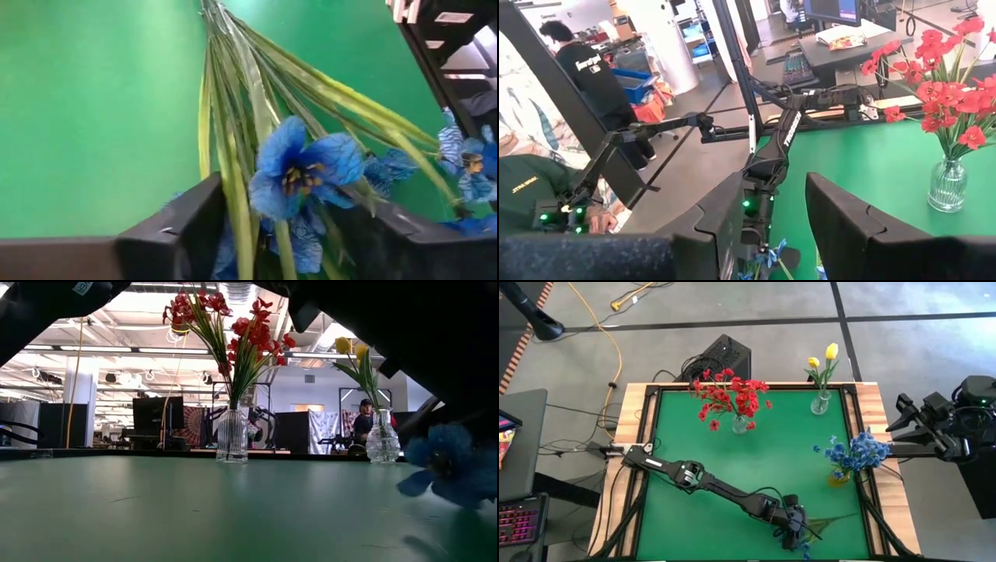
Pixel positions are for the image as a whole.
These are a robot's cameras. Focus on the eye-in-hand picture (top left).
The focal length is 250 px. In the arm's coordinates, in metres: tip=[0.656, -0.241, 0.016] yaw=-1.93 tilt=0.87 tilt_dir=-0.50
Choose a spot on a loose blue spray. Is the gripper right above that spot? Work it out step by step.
Loose blue spray: at (299, 171)
Going straight down, the gripper lands at: (274, 186)
Error right in the image ≈ 0.002 m
Error up in the image ≈ -0.006 m, after correcting for the viewing angle (in raw pixels, the point is above the landing spot)
Image right, in the arm's axes = (cos(yaw), sin(yaw)) = (cos(-1.93), sin(-1.93)) = (-0.352, -0.936)
Image up, in the arm's axes = (-sin(yaw), cos(yaw)) = (0.936, -0.352)
Move = error right * image right + error up * image up = 0.002 * (-0.352, -0.936) + (-0.006) * (0.936, -0.352) = (-0.006, 0.000) m
New position = tip + move = (0.656, -0.241) + (-0.006, 0.000) = (0.650, -0.241) m
Distance to move = sqrt((-0.006)^2 + 0.000^2) = 0.006 m
Lined up (within 0.02 m)? 0.006 < 0.02, so yes
